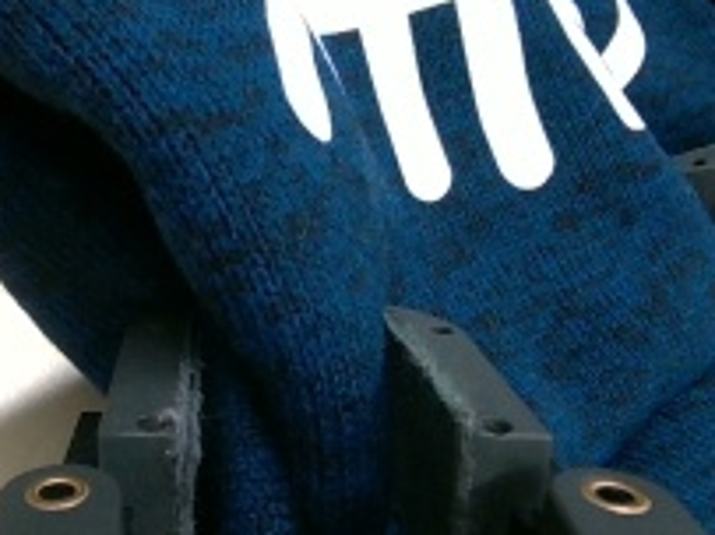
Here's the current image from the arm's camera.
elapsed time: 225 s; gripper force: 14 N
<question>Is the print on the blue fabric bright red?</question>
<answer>No, it's white.</answer>
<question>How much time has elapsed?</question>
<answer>The elapsed time is 225 s.</answer>
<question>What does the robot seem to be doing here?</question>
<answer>It seems to be gripping or handling a piece of fabric, perhaps a garment.</answer>
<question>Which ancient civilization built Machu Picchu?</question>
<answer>The Inca</answer>
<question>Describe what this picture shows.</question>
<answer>A close-up of dark gripper jaws around a fold of blue, black-flecked knit fabric with a white printed design.</answer>
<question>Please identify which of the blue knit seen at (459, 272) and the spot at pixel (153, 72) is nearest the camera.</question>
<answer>the spot at pixel (153, 72)</answer>
